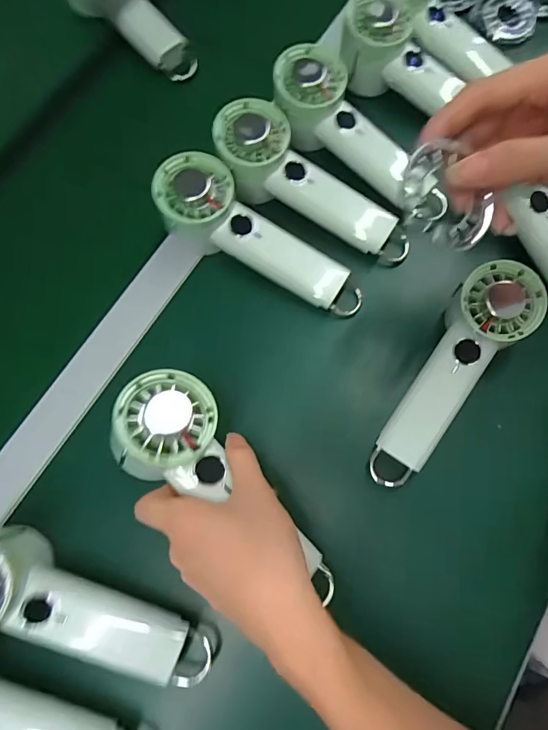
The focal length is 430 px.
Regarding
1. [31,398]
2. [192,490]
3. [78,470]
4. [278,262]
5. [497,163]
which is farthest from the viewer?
[31,398]

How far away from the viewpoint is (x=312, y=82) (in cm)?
38.7

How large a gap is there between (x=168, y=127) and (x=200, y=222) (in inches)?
15.16

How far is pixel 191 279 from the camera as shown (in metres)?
0.413

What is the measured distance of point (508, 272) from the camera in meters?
0.326

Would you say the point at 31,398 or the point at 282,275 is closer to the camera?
the point at 282,275

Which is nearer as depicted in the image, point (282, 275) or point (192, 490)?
point (192, 490)

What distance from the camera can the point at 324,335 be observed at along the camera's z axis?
0.433m

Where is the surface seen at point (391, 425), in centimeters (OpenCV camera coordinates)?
(9.5, 4.8, 33.6)

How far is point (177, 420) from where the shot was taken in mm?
297

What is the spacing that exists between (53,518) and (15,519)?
2.7 cm

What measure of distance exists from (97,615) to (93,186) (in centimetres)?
66.1

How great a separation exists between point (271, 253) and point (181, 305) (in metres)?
0.102

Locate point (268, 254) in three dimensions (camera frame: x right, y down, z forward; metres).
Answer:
(-0.003, -0.096, 0.380)

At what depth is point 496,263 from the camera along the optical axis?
1.068ft

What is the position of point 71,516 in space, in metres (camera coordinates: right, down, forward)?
(-0.174, 0.132, 0.398)

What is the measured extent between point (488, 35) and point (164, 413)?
1.707ft

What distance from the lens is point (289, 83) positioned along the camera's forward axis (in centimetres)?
39.1

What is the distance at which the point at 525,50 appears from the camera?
44.6cm

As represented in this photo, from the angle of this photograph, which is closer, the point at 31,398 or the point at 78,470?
the point at 78,470

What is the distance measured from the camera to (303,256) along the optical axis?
1.251 feet

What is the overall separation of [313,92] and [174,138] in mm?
351

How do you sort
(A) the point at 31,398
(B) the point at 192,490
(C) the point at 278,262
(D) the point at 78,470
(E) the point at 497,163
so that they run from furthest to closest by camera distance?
(A) the point at 31,398, (D) the point at 78,470, (C) the point at 278,262, (B) the point at 192,490, (E) the point at 497,163
